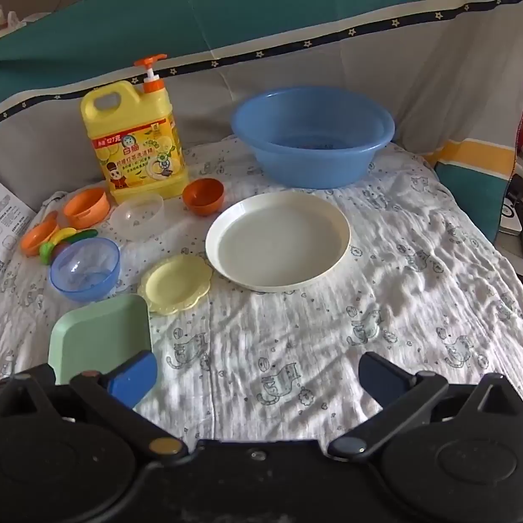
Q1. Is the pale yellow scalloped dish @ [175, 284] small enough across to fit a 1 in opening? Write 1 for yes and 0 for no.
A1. 0

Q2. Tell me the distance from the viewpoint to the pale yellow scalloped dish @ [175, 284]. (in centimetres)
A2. about 39.1 cm

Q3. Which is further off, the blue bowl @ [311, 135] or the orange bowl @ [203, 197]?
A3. the blue bowl

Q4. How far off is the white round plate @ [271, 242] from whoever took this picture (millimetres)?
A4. about 419 mm

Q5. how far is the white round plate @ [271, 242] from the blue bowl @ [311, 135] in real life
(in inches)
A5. about 12.5 in

